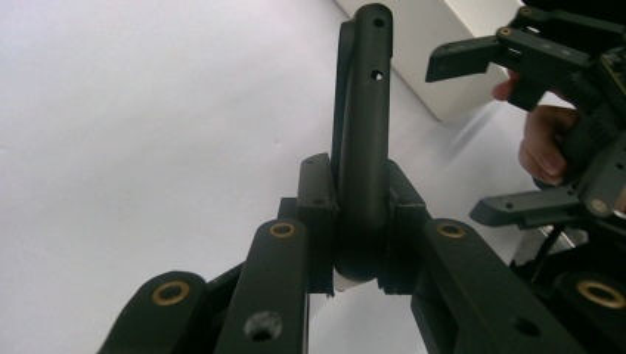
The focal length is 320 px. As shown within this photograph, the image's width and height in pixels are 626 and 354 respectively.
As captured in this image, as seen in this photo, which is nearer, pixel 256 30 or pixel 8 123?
pixel 8 123

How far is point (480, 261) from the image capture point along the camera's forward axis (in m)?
0.06

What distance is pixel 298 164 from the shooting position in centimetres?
28.3

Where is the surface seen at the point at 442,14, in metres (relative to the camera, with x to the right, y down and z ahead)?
(0.111, -0.141, 0.274)

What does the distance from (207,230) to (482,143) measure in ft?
1.03

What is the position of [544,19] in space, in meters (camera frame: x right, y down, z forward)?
(0.142, -0.097, 0.196)

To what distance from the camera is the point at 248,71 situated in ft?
0.95

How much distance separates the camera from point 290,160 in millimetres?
280

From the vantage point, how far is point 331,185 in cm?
9.6

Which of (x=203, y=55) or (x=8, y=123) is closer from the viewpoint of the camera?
(x=8, y=123)

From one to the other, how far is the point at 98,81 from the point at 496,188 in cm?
39.8

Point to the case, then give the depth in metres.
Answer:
(360, 133), 0.088 metres

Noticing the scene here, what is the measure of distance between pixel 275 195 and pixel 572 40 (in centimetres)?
22.4

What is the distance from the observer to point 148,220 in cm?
22.7

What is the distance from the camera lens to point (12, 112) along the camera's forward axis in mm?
217

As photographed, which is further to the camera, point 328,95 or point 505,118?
point 505,118

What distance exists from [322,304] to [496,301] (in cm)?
21.9

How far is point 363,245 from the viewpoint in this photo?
0.08 meters
